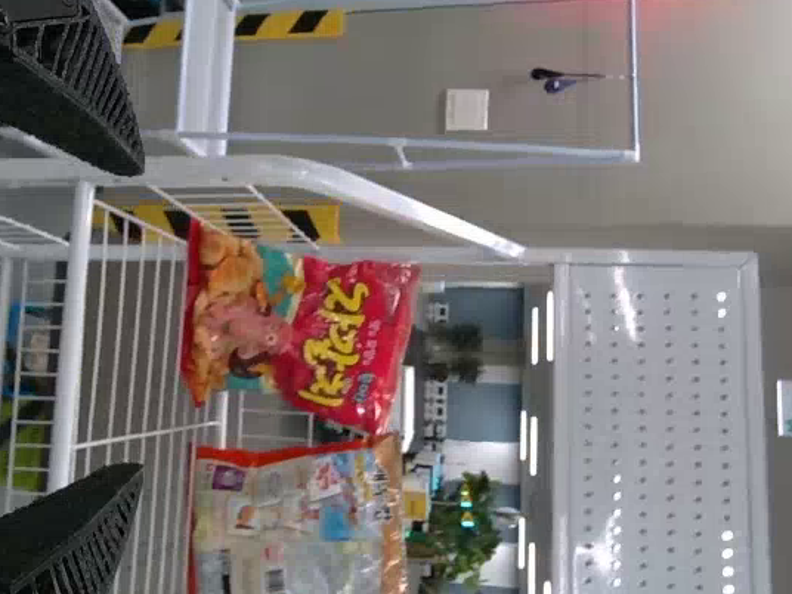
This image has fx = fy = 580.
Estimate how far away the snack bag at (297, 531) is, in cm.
53.5
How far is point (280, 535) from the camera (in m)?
0.534
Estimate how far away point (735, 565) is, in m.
0.531
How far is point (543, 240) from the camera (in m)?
1.660
